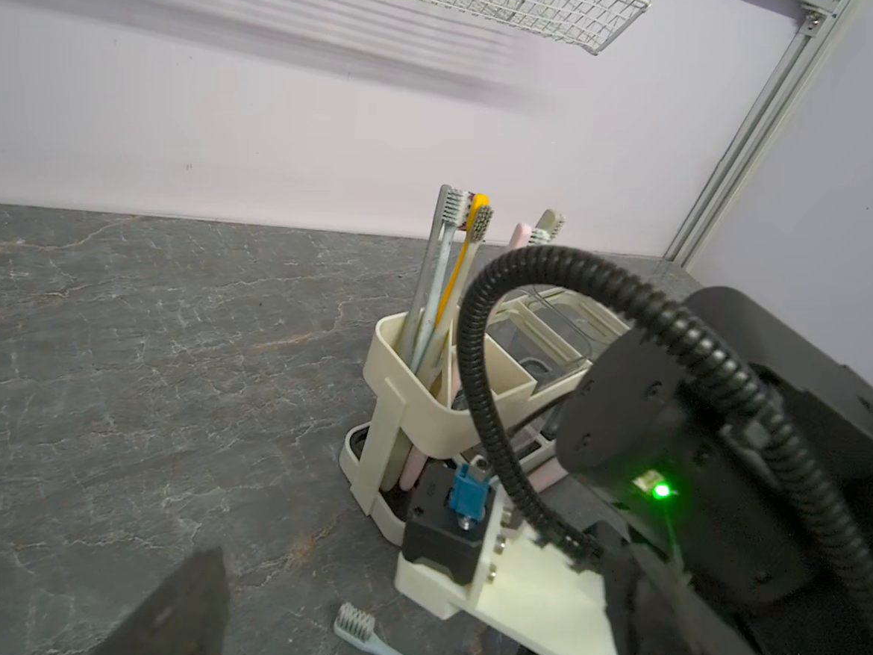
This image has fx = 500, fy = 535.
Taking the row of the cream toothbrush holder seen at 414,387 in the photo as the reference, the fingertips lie below it.
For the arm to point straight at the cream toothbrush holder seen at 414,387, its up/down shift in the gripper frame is 78 mm down.
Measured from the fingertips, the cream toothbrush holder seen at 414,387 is 178 mm away.
